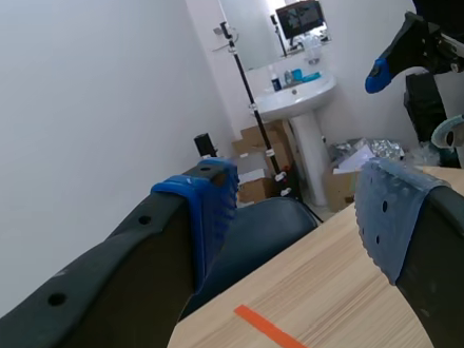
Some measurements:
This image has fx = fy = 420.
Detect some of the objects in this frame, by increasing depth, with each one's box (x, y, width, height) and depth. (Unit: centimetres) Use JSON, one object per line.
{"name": "dark blue chair", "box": [182, 198, 135, 120], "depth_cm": 83.0}
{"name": "white pedestal sink", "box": [255, 73, 81, 133], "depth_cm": 229.1}
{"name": "black tripod stand", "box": [220, 22, 103, 201], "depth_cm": 240.1}
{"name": "cardboard box", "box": [238, 170, 38, 34], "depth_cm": 242.2}
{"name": "cardboard box", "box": [324, 166, 36, 46], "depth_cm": 256.5}
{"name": "cardboard box", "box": [232, 134, 61, 39], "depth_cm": 266.0}
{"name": "cardboard box", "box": [240, 120, 54, 41], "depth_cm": 279.3}

